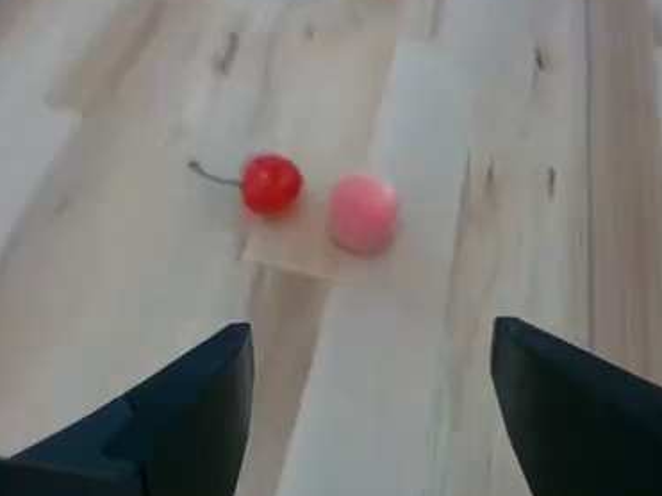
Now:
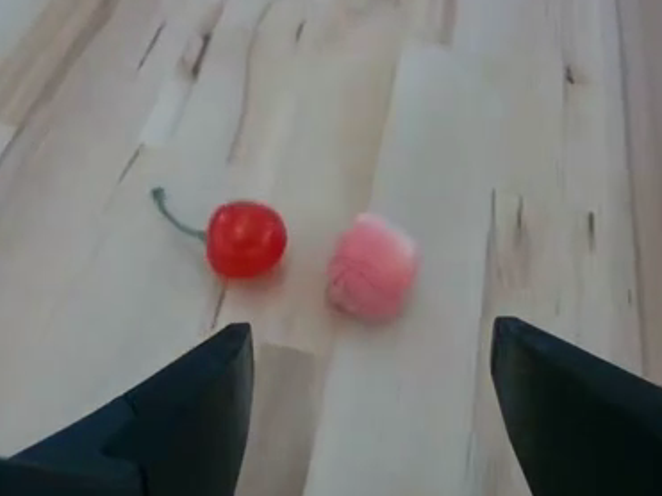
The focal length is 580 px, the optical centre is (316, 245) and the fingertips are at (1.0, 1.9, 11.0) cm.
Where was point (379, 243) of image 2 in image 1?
[369, 194]
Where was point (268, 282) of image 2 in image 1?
[285, 222]
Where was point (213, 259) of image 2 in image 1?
[244, 198]
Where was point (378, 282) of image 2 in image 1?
[369, 224]
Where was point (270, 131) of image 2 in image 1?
[285, 110]
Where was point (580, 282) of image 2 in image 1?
[540, 221]
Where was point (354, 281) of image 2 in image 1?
[349, 224]
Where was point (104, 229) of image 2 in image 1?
[154, 186]
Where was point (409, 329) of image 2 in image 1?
[395, 256]
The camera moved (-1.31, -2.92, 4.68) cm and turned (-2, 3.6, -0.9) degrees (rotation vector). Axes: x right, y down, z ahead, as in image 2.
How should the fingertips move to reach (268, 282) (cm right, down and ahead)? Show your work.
In image 1: (285, 222)
Lens distortion: small
With the camera's turn undone = (285, 222) rotated by (2, -3.6, 0.9) degrees = (249, 201)
Parallax in y = 201 - 282 = -81 px
Pixels from centre = 201 - 245 = -44 px
Depth = (focal length × move down - pixels from centre × move ahead) / parallax = (580 × (-2.92) - (-44) × 4.68) / (-81) = (-1693.6 - (-205.92)) / (-81) = -1487.68 / (-81) = 18.4 cm
Right of the camera = (x - centre x) × depth / focal length = (268 - 316) × 18.4 / 580 = -1.5 cm
Down from the camera = (y - centre y) × depth / focal length = (282 - 245) × 18.4 / 580 = 1.2 cm
From the fingertips = (right, down, depth) - fingertips = (-1.5, 1.2, 18.4) - (1.0, 1.9, 11.0) = (-2.5, -0.7, 7.4) cm
Would closing now pinch that exact spot? no
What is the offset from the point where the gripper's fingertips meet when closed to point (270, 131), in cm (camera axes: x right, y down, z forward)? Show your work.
In image 1: (285, 110)
Lens distortion: small
With the camera's turn undone = (285, 110) rotated by (2, -3.6, 0.9) degrees = (250, 87)
Parallax in y = 87 - 131 = -44 px
Pixels from centre = 87 - 245 = -158 px
Depth = (focal length × move down - pixels from centre × move ahead) / parallax = (580 × (-2.92) - (-158) × 4.68) / (-44) = (-1693.6 - (-739.44)) / (-44) = -954.16 / (-44) = 21.7 cm
Right of the camera = (x - centre x) × depth / focal length = (270 - 316) × 21.7 / 580 = -1.7 cm
Down from the camera = (y - centre y) × depth / focal length = (131 - 245) × 21.7 / 580 = -4.3 cm
From the fingertips = (right, down, depth) - fingertips = (-1.7, -4.3, 21.7) - (1.0, 1.9, 11.0) = (-2.7, -6.2, 10.7) cm
Would closing now pinch that exact spot? no
